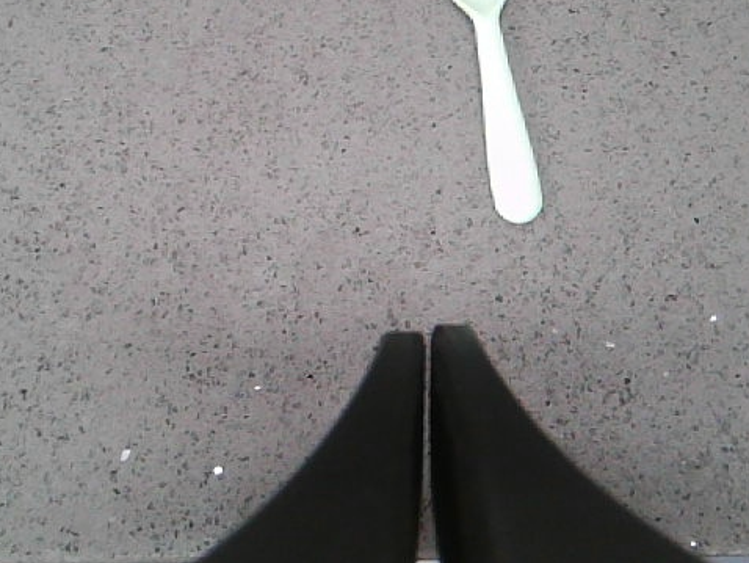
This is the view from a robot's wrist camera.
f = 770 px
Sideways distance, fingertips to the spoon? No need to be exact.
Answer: 4 centimeters to the right
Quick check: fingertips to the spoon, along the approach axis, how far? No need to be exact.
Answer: 25 centimeters
